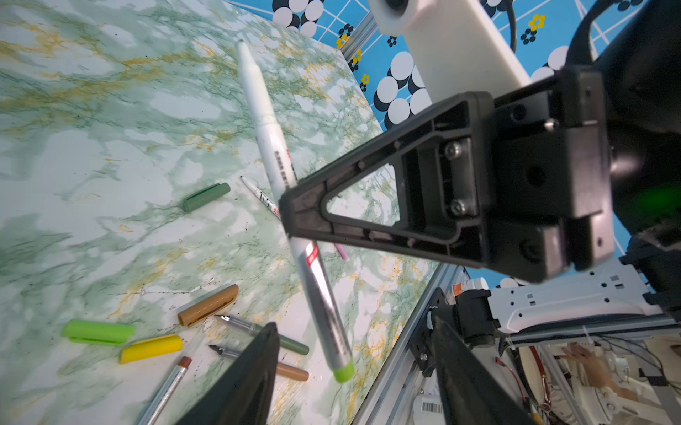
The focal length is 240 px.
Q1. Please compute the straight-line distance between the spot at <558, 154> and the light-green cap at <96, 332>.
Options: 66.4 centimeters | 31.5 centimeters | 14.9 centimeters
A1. 31.5 centimeters

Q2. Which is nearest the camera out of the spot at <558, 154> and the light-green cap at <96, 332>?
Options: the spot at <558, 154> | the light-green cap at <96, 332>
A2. the spot at <558, 154>

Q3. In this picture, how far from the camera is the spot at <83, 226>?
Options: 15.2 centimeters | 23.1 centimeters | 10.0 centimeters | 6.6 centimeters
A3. 23.1 centimeters

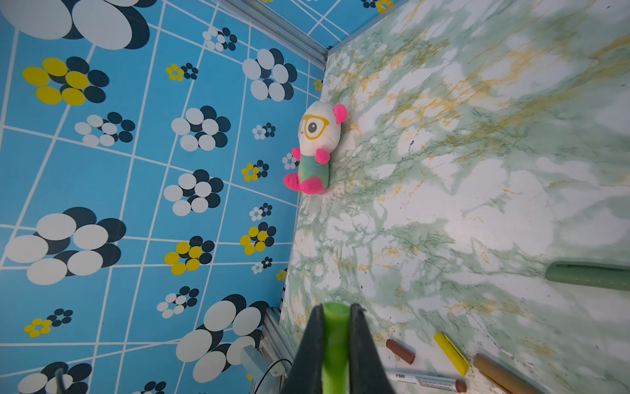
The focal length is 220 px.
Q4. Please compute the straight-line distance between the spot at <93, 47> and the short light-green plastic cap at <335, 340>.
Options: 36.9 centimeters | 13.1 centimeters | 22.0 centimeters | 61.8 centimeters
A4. 61.8 centimeters

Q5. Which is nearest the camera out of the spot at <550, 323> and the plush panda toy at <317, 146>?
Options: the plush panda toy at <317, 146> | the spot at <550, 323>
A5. the spot at <550, 323>

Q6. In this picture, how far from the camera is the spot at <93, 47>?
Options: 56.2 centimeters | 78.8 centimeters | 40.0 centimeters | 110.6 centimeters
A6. 40.0 centimeters

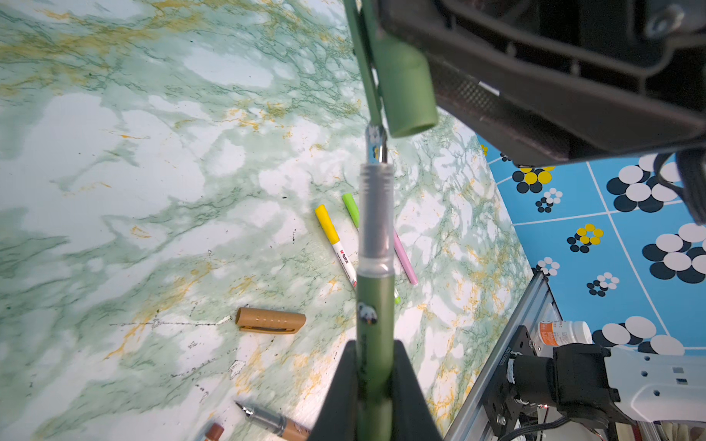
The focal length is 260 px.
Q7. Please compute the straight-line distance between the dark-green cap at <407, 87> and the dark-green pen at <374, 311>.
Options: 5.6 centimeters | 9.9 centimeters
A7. 5.6 centimeters

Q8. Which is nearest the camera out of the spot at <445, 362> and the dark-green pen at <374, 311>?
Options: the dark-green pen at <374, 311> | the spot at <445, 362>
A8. the dark-green pen at <374, 311>

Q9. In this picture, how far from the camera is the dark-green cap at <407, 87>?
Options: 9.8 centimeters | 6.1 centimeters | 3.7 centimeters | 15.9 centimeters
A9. 6.1 centimeters

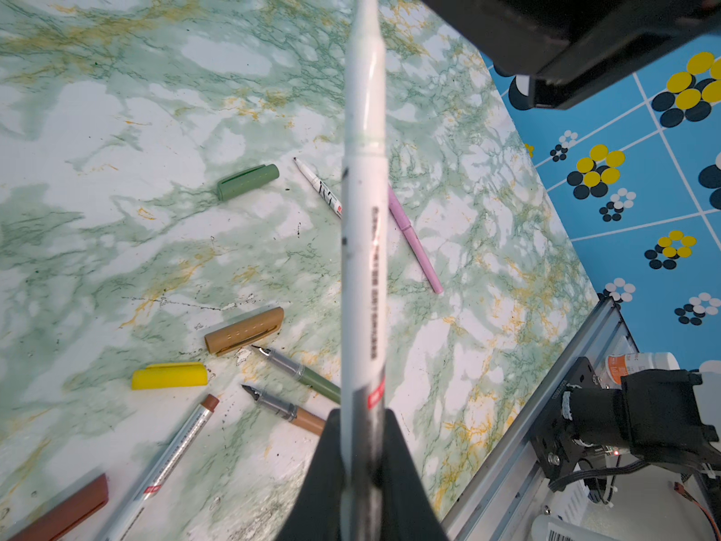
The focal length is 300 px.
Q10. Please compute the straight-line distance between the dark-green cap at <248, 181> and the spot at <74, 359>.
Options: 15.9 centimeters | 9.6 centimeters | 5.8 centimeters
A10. 15.9 centimeters

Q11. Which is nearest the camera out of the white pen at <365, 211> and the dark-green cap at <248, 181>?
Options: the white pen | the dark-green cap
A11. the white pen

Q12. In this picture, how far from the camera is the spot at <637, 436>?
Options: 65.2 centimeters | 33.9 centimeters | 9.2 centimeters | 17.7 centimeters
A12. 33.9 centimeters

